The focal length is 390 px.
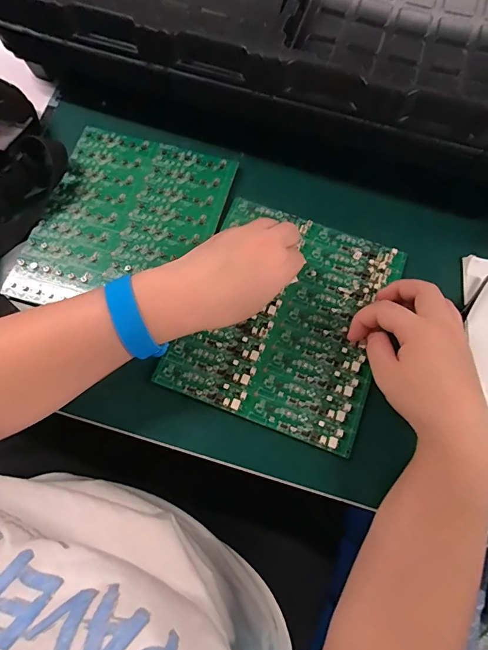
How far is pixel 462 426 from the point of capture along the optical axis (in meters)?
0.26

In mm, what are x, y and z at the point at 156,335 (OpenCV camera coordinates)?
(-63, 7, 280)

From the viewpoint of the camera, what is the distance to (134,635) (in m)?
0.21

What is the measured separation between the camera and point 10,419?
27.8 cm

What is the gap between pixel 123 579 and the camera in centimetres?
24.0

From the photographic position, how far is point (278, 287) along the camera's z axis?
0.30 meters

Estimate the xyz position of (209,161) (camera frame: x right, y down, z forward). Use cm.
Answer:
(-3.5, -16.7, 40.0)

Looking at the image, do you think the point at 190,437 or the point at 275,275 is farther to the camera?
the point at 190,437

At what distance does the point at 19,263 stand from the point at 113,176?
12.5 cm

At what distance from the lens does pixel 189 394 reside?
1.086ft

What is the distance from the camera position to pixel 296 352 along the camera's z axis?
344 millimetres

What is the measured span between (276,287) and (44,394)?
0.18 m

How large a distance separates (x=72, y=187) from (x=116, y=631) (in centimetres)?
36.5

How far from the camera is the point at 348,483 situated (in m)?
0.31

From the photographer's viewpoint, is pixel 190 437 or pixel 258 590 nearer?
pixel 190 437

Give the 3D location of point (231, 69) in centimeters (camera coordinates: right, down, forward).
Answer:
(-1.1, -22.3, 34.1)

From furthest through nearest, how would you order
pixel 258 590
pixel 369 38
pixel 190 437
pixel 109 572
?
pixel 258 590, pixel 369 38, pixel 190 437, pixel 109 572

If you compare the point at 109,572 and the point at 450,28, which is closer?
the point at 109,572

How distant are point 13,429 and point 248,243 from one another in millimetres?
220

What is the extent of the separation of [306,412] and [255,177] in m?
0.24

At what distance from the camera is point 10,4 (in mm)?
363

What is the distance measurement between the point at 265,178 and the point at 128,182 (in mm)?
138

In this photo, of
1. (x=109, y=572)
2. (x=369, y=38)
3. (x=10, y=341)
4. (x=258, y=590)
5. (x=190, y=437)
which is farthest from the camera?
(x=258, y=590)
